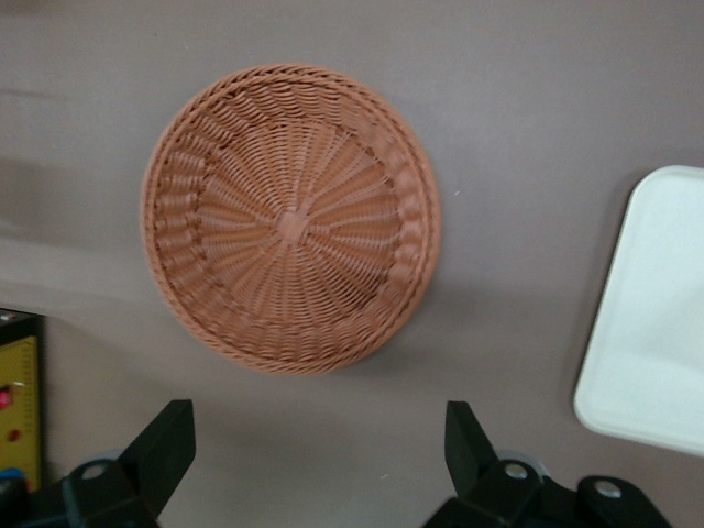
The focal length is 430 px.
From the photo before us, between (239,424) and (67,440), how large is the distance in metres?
0.243

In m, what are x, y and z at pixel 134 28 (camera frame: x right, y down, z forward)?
(-0.235, -0.258, 0.452)

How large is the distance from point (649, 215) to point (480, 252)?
0.157 meters

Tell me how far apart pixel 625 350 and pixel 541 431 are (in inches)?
4.68

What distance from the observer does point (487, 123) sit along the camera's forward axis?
16.15 inches

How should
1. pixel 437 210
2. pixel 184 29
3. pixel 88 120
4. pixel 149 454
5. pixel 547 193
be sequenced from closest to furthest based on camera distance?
pixel 149 454
pixel 437 210
pixel 547 193
pixel 184 29
pixel 88 120

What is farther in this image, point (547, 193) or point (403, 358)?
point (403, 358)

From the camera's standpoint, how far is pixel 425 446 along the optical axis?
0.472 m

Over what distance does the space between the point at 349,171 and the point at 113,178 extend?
10.82 inches

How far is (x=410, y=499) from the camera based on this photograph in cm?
48.6

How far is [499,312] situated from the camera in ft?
1.431

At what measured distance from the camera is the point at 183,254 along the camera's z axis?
1.481 feet

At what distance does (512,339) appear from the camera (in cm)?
43.9

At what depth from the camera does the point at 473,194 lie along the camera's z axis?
42.2 cm

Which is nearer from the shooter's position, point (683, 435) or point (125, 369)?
point (683, 435)

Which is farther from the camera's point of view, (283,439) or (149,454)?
(283,439)

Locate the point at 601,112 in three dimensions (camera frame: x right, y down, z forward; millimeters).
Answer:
(228, -146, 393)

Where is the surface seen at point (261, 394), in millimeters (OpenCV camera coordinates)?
(-109, 145, 495)

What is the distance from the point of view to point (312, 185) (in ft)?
1.427

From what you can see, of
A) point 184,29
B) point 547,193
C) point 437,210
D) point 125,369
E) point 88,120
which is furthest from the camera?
point 125,369

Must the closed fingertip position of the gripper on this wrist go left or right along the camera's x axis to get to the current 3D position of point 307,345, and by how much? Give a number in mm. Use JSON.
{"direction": "left", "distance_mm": 37}

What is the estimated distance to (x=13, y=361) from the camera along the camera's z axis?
1.610 ft

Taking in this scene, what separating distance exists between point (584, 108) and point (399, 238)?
209 mm

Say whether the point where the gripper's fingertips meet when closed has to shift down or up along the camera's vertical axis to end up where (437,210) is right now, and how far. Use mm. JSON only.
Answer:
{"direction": "up", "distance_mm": 105}

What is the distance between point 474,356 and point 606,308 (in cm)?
13.6

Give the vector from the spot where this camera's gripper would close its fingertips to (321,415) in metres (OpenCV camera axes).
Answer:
(-0.026, 0.114, 0.324)

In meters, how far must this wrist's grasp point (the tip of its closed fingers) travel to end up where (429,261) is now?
0.245
